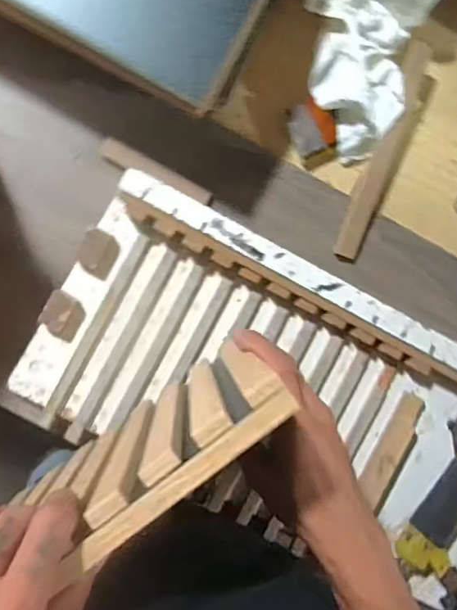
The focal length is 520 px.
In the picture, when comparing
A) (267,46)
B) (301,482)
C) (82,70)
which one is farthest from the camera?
(267,46)

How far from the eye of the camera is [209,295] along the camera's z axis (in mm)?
530

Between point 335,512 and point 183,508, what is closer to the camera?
point 335,512

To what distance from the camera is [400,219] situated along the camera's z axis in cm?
56.1

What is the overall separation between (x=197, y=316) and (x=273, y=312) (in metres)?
0.078

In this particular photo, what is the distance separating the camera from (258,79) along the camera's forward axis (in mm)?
552

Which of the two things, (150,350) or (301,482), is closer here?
(301,482)

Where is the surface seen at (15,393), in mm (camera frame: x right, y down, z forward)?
(-214, 88, 526)

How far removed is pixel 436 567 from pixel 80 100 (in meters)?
0.596

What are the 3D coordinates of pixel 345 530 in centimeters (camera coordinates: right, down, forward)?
(7.5, 14.5, 35.3)

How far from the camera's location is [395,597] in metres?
0.357

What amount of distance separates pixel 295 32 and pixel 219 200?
0.676 feet

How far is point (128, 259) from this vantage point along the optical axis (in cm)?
52.2

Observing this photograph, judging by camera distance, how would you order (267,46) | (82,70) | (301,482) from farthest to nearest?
(267,46) → (82,70) → (301,482)

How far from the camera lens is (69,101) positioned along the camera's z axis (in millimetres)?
511

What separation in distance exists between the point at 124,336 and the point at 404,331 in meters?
0.278

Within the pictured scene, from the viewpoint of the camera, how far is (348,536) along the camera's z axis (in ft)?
1.159

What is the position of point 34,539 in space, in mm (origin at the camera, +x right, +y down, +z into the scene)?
(-88, 105, 242)

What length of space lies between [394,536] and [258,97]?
0.481 meters

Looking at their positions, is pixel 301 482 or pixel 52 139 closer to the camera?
pixel 301 482

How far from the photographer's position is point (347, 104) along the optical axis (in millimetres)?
502

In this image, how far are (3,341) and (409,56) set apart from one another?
511 mm

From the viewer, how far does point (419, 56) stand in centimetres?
51.6
